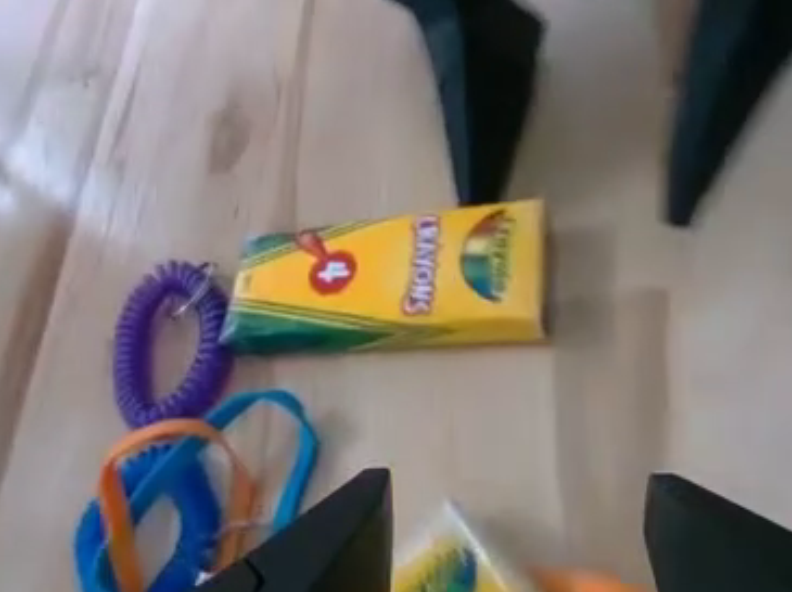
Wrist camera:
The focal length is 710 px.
Should the operator aim the camera further right or left to frame the purple coil in the middle? Answer in JSON.
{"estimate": "left"}
Does the left side of the frame lie nearer to the purple coil than the right side does? Answer in JSON.
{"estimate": "yes"}
